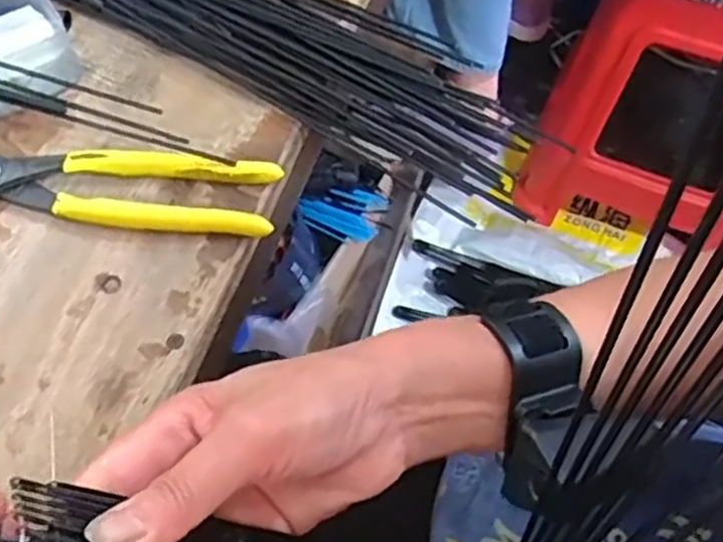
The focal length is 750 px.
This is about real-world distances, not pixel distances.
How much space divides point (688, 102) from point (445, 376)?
125.4 cm

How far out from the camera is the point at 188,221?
40.0cm

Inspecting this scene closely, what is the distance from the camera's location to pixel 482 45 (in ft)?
3.48

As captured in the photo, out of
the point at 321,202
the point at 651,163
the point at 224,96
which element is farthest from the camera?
the point at 651,163

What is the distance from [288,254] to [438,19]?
419mm

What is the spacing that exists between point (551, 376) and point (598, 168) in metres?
0.96

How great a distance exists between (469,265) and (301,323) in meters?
0.40

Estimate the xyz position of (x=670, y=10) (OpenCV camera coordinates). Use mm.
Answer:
(400, -337, 966)

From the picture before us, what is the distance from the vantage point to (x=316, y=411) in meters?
0.26

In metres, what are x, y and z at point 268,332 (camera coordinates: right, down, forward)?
(-0.120, 0.080, 0.967)

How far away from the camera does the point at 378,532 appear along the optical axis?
1.615 ft

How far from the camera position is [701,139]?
4.780 ft

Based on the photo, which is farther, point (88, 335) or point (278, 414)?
point (88, 335)

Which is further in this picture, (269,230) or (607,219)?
(607,219)

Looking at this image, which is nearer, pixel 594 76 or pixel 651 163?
pixel 594 76

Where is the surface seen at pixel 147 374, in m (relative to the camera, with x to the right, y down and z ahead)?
(-0.103, 0.050, 0.361)

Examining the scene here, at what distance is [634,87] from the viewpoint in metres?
1.38

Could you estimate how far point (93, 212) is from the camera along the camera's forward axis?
40.4 centimetres

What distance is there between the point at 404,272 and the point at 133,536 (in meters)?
1.06

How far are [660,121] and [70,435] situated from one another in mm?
1356

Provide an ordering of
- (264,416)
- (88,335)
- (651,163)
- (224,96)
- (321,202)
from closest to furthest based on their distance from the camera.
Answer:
(264,416), (88,335), (224,96), (321,202), (651,163)

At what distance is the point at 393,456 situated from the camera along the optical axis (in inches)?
11.34

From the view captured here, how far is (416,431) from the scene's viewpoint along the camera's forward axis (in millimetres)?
293
